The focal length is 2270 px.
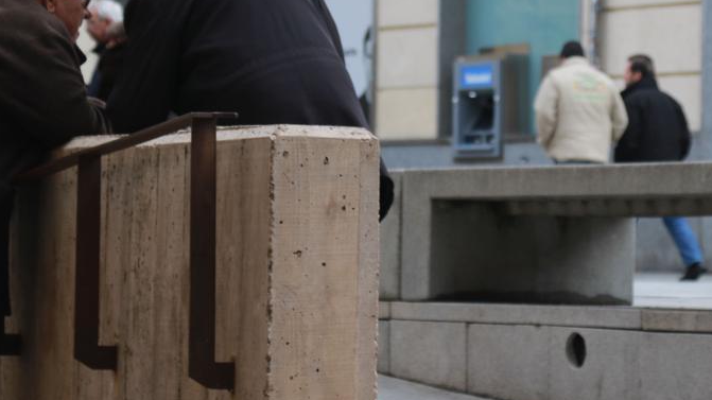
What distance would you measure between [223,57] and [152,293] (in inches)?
35.2

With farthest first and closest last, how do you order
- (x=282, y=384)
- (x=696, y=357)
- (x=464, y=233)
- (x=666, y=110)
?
(x=666, y=110) > (x=464, y=233) > (x=696, y=357) > (x=282, y=384)

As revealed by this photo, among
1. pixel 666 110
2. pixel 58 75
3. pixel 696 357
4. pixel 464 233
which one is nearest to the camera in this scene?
pixel 58 75

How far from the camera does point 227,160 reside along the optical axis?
4805 millimetres

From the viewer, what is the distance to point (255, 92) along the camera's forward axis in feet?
19.0

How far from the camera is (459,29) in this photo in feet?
66.5

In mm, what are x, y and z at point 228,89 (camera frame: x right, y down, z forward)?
(-325, -282, 5788)

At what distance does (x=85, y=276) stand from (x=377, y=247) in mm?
919

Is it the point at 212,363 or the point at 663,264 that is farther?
the point at 663,264

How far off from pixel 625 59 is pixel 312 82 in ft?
42.3

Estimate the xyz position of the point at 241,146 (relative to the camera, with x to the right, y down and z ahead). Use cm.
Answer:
(-24, -11, 475)

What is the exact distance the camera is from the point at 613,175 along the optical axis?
10.1m

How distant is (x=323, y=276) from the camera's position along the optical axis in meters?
4.65

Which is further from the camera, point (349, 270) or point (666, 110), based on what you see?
point (666, 110)

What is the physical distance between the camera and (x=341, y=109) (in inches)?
230

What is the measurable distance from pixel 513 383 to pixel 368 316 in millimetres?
5940

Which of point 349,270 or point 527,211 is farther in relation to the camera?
point 527,211

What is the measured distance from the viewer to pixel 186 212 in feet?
16.4

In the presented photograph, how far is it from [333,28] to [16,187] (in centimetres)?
97

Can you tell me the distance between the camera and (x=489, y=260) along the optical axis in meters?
11.4

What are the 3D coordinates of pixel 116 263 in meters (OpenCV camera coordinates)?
(-0.56, 0.15, 5.33)

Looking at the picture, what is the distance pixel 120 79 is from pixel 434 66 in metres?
14.3

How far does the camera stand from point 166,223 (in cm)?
507
